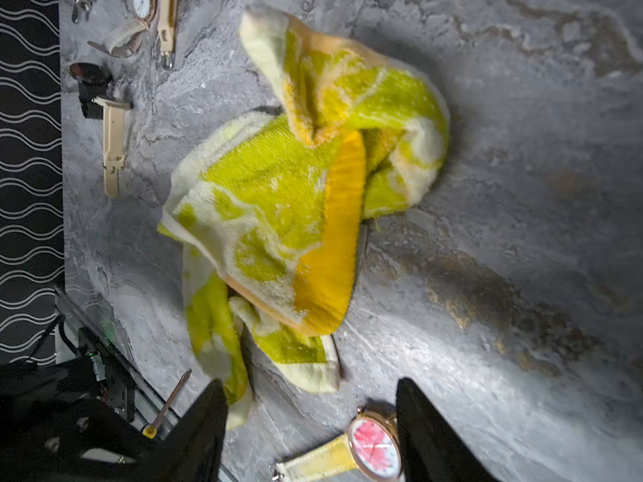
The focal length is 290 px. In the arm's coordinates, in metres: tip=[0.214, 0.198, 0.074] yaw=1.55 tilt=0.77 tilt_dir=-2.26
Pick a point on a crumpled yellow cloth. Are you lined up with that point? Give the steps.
Crumpled yellow cloth: pixel (293, 195)
Going straight down, the gripper lands at: (394, 336)
Error right in the image ~ -0.044 m
Error up in the image ~ 0.068 m
Image right, in the arm's axes = (cos(yaw), sin(yaw)) = (cos(1.55), sin(1.55)) = (0.021, 1.000)
Image up, in the arm's axes = (-sin(yaw), cos(yaw)) = (-1.000, 0.021)
Move = error right * image right + error up * image up = -0.044 * (0.021, 1.000) + 0.068 * (-1.000, 0.021) = (-0.069, -0.043) m
New position = tip + move = (0.214, 0.198) + (-0.069, -0.043) = (0.145, 0.155) m
Length of the move = sqrt((-0.069)**2 + (-0.043)**2) = 0.081 m
Lined up (within 0.02 m)? 0.081 >= 0.02, so no
